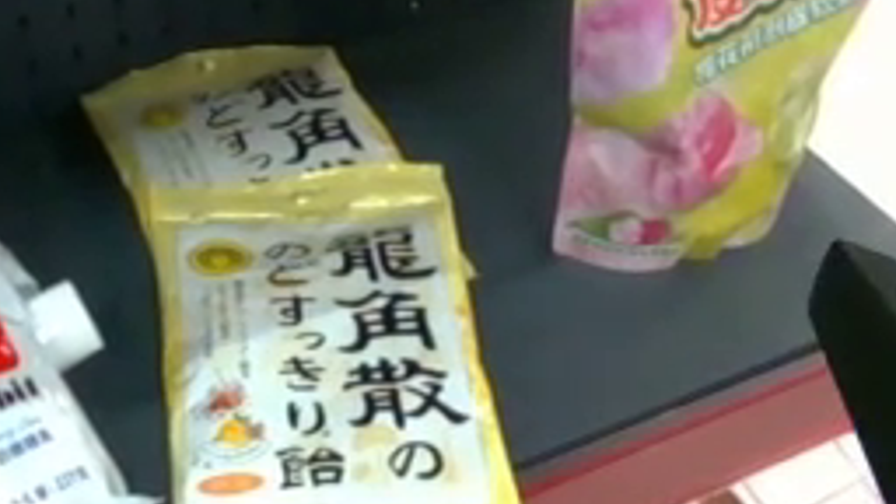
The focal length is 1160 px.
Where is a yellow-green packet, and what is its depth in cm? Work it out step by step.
Location: (337, 442)
Endpoints: (164, 381), (477, 341)
Span in the image = √((477 − 164)² + (381 − 341)²) = 316 px
Physical span ≈ 12.4 cm
Distance from the camera = focal length × physical span / span in the image = 1160 × 12.4 / 316 = 45.5 cm
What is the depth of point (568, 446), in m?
0.45
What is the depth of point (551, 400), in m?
0.47
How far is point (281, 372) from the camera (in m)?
0.45
